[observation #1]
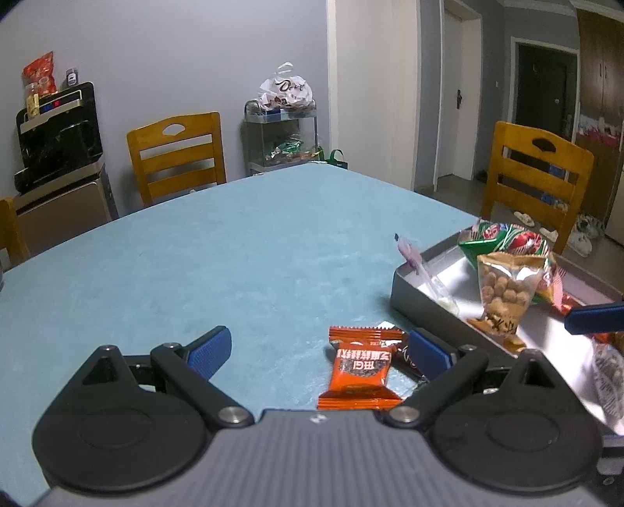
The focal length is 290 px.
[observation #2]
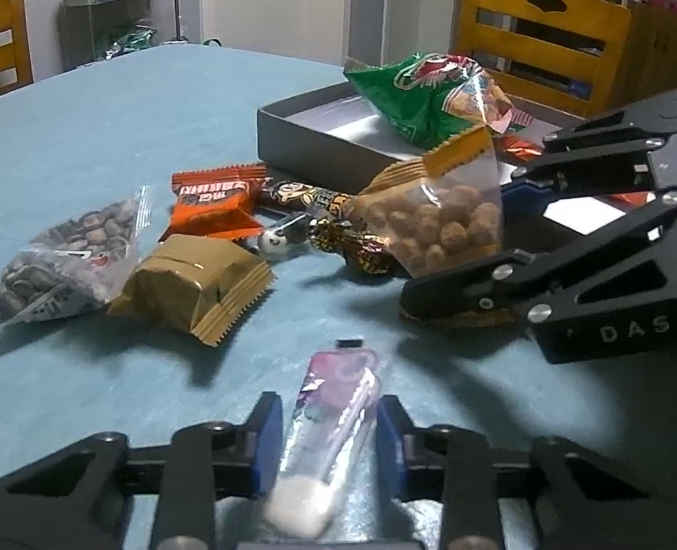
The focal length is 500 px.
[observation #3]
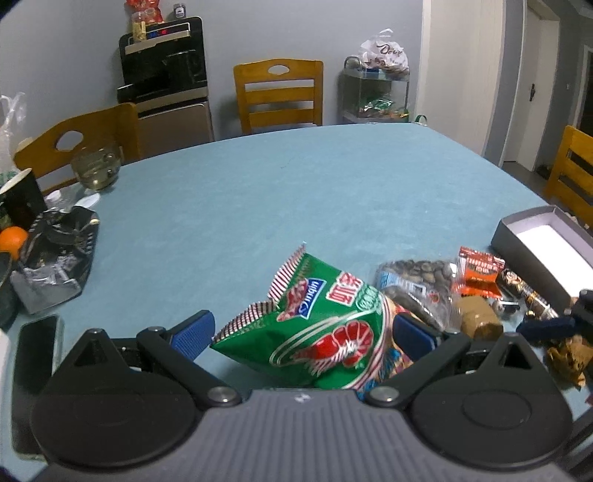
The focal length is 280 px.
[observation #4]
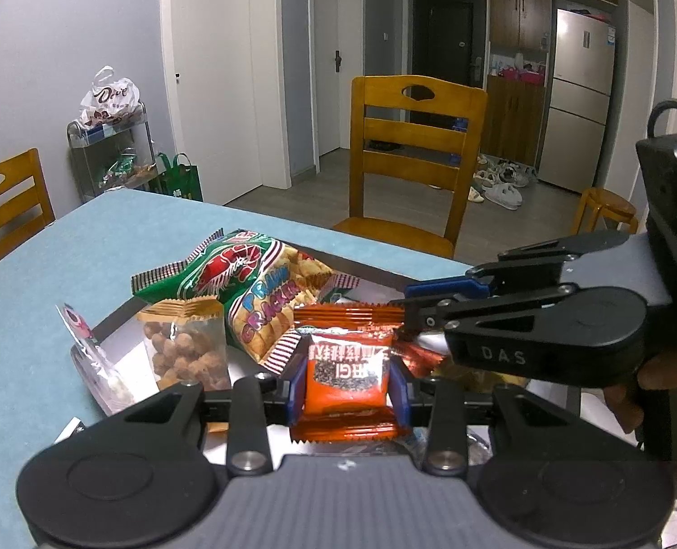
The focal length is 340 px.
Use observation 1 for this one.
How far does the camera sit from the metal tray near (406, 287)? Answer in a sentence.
From the lens, the metal tray near (406, 287) is about 0.232m away.
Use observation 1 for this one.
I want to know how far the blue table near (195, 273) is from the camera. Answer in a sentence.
The distance from the camera to the blue table near (195, 273) is 0.314m.
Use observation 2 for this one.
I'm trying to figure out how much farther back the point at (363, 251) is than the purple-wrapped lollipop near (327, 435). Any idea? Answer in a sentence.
How much farther the point at (363, 251) is than the purple-wrapped lollipop near (327, 435) from the camera: 0.088m.
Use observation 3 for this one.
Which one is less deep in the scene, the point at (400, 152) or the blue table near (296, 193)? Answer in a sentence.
Comparing how far the point at (400, 152) and the blue table near (296, 193) are from the camera, the nearer is the blue table near (296, 193).
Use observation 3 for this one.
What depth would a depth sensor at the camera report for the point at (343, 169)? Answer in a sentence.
Seen from the camera, the point at (343, 169) lies at a depth of 0.402m.
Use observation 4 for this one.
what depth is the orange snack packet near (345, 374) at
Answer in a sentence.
Seen from the camera, the orange snack packet near (345, 374) lies at a depth of 0.137m.
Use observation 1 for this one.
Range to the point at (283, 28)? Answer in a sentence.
From where the picture was taken, the point at (283, 28) is about 1.129m away.
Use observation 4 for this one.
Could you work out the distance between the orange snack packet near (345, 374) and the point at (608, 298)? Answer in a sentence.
Measured in 3D, the distance from the orange snack packet near (345, 374) to the point at (608, 298) is 0.111m.
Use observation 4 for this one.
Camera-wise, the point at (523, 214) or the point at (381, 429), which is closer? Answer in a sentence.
Of the point at (523, 214) and the point at (381, 429), the camera is closer to the point at (381, 429).
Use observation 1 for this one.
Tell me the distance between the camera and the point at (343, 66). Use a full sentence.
The camera's distance to the point at (343, 66) comes out to 1.511m.
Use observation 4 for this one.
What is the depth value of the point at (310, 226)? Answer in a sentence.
In camera coordinates, the point at (310, 226) has a depth of 0.369m.
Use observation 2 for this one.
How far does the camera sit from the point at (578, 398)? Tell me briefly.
The point at (578, 398) appears at a camera distance of 0.191m.
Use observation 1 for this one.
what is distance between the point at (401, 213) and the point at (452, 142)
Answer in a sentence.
In the real scene, the point at (401, 213) and the point at (452, 142) are separated by 2.915m, point to point.
